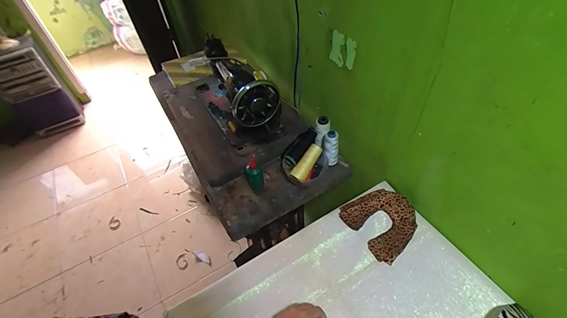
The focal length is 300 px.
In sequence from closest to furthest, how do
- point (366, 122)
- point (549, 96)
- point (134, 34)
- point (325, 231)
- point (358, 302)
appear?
point (549, 96), point (358, 302), point (325, 231), point (366, 122), point (134, 34)

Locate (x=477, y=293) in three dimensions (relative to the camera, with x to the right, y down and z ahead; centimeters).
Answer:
(40.0, 27.8, 61.0)

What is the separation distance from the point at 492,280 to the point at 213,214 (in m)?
1.282

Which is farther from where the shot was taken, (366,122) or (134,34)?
(134,34)

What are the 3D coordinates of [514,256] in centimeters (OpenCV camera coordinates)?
(42.4, 17.9, 54.3)

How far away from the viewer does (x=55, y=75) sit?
5.975 ft

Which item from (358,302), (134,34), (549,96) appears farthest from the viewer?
(134,34)

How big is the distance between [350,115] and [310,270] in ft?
1.435

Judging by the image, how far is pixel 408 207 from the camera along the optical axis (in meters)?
0.714

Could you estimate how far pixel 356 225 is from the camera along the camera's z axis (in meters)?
0.705

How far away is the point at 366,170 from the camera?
0.885 meters

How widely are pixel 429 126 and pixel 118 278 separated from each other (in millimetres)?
1493

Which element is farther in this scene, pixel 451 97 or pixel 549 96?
pixel 451 97

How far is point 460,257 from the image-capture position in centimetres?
66.1

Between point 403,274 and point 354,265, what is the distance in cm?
10.3

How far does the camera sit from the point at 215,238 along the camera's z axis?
1.514 metres

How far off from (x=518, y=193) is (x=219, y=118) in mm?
799

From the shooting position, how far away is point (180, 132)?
0.956m

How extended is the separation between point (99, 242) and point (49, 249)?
0.783ft

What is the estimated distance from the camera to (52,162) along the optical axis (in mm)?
1833

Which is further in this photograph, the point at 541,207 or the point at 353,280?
the point at 353,280

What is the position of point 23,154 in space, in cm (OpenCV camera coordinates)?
(-162.2, -2.8, 184.3)

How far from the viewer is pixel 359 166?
90.8cm
